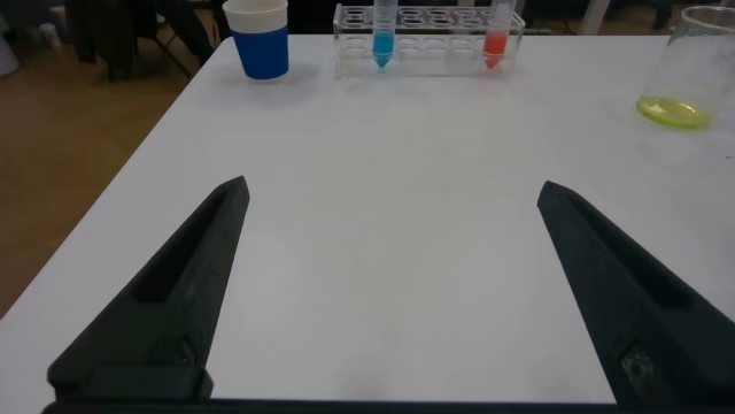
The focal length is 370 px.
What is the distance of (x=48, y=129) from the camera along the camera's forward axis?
1.75 metres

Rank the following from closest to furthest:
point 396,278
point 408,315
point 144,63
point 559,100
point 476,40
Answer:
point 408,315 < point 396,278 < point 559,100 < point 476,40 < point 144,63

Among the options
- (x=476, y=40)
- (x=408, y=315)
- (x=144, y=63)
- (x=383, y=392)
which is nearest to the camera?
(x=383, y=392)

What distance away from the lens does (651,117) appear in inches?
16.40

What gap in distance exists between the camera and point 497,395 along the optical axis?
0.688ft

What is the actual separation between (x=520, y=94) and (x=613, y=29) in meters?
2.98

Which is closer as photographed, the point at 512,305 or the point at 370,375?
the point at 370,375

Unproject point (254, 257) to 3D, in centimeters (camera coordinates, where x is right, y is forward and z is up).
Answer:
(-8.1, 28.1, -3.9)

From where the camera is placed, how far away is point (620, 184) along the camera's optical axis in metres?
0.34

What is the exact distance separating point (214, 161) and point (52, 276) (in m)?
0.16

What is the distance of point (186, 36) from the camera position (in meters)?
1.84

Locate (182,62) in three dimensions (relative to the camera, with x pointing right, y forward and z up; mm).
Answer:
(-1100, 2265, 877)

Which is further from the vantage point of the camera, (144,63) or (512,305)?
(144,63)

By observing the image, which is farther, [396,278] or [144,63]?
[144,63]

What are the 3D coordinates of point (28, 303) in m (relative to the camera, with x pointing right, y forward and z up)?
(-0.229, 0.253, -0.067)

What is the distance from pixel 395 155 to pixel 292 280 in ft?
0.56

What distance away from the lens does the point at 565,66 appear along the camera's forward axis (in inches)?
20.77

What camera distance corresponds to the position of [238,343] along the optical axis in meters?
0.23

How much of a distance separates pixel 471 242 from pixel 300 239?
134 millimetres

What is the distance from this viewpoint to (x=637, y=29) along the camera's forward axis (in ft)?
8.75

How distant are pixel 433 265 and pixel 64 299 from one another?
0.26 meters

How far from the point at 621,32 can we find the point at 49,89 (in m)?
3.70

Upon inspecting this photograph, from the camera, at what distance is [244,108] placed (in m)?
0.44
